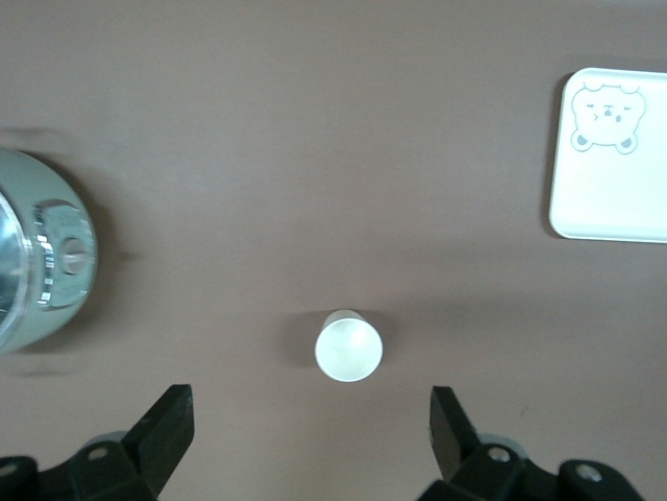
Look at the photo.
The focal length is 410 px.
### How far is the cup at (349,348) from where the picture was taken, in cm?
It's about 46.9 cm away.

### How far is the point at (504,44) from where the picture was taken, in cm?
It's about 52.0 cm away.

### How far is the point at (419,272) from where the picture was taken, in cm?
It's about 55.0 cm away.

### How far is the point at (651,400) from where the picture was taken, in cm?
It's about 58.9 cm away.

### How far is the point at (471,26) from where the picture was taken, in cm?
It's about 51.5 cm away.

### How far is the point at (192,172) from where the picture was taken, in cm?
It's about 52.1 cm away.

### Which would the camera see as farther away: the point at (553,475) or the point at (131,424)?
The point at (131,424), by depth.

